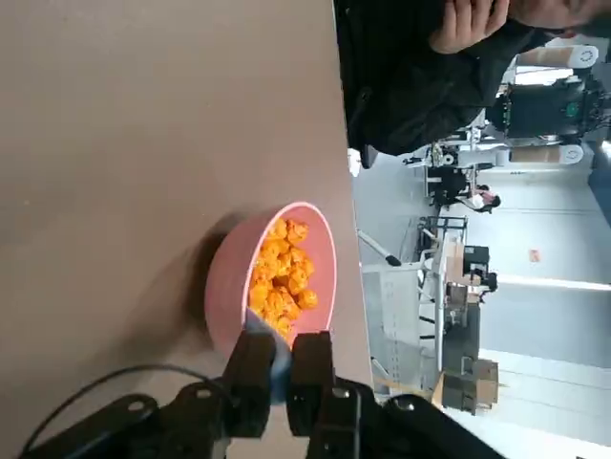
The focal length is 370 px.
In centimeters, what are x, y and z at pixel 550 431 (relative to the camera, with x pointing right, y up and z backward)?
(272.2, -223.0, -412.0)

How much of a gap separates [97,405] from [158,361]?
4.1cm

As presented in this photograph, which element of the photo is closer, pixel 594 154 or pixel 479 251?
pixel 479 251

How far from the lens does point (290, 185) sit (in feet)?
1.21

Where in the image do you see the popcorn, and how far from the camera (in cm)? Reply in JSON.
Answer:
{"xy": [284, 273], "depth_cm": 29.1}

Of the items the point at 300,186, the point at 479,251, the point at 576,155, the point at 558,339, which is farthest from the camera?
the point at 558,339

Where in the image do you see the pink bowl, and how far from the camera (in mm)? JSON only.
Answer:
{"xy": [229, 279], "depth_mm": 221}

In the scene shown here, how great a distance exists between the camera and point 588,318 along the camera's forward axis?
5.08 metres

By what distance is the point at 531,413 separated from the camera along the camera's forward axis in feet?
14.15

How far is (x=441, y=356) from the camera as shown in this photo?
2569mm

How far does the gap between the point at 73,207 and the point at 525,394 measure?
5.52 meters

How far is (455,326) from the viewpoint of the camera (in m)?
2.51

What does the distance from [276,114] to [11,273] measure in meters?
0.24

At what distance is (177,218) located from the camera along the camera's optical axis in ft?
0.76

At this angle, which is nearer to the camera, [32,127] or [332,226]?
[32,127]

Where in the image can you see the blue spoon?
(280, 371)

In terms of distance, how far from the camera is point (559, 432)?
13.459ft

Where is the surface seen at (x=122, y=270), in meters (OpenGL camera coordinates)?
(-0.100, -0.020, -0.198)

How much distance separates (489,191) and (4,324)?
24.483 feet

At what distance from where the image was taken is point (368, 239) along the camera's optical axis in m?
2.82
